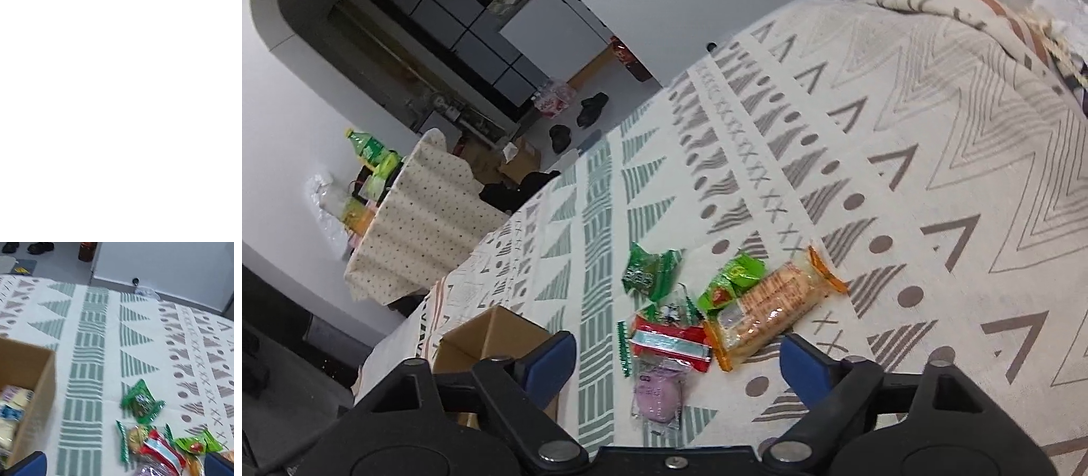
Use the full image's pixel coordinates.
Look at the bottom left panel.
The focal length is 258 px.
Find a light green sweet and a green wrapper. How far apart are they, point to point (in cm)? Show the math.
Light green sweet: at (194, 443), depth ≈ 34.6 cm
Green wrapper: at (142, 401), depth ≈ 36.5 cm
Offset across the image ≈ 9.3 cm
Depth offset = 36.5 - 34.6 = 1.9 cm
Straight-line distance = sqrt(offset across the image^2 + depth offset^2) = sqrt(9.3^2 + 1.9^2) = 9.5 cm
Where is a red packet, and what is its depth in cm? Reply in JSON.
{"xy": [161, 450], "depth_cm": 30.8}
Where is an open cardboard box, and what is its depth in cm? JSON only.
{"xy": [39, 397], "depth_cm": 24.4}
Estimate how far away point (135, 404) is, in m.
0.369
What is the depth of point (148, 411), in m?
0.370
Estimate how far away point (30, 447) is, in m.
0.239
